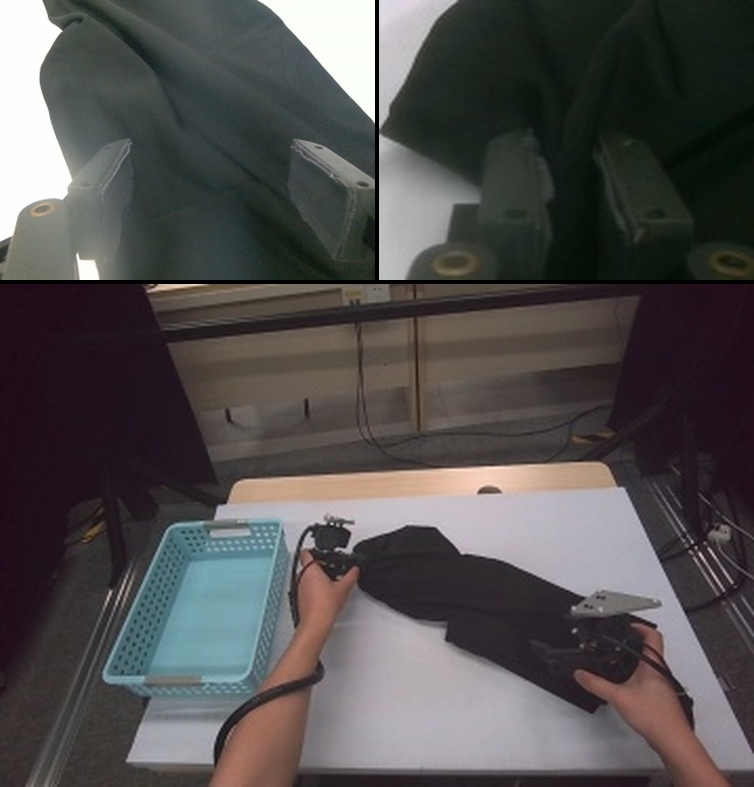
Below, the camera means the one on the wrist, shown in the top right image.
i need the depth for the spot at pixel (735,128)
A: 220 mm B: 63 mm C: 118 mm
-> C
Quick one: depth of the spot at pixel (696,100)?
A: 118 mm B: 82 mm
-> A
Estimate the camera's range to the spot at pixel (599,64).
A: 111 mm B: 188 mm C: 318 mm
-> A
